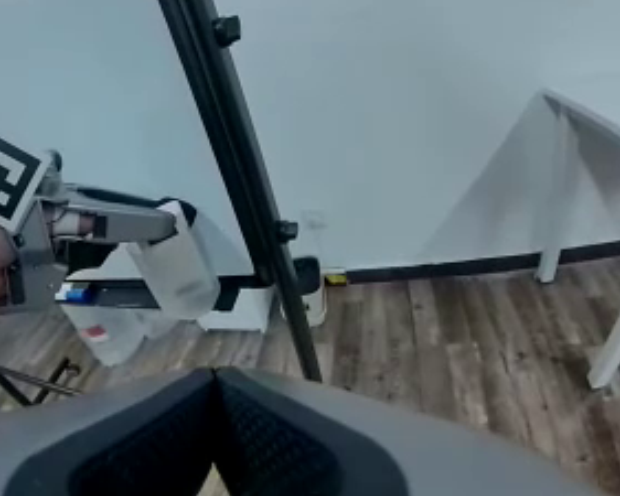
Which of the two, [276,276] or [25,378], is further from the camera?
[25,378]

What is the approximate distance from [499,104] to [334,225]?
768 millimetres

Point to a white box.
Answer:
[246,305]

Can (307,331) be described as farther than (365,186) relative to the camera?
No

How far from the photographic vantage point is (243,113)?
0.911ft

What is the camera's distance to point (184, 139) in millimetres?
295

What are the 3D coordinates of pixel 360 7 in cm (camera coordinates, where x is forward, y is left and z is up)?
(92.2, -19.9, 74.1)

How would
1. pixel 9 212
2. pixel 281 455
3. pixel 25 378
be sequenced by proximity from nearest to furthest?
pixel 281 455, pixel 9 212, pixel 25 378

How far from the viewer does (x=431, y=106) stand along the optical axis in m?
1.107

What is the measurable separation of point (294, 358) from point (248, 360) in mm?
192

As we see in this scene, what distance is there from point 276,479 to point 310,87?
46.35 inches

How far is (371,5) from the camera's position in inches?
36.12

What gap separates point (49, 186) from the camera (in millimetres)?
204

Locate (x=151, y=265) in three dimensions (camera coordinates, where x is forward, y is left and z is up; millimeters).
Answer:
(312, 159, -21)

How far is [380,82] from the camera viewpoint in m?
1.067

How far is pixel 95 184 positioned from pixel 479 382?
126.8 centimetres

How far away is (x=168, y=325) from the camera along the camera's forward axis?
1525mm

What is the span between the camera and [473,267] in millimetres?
1493
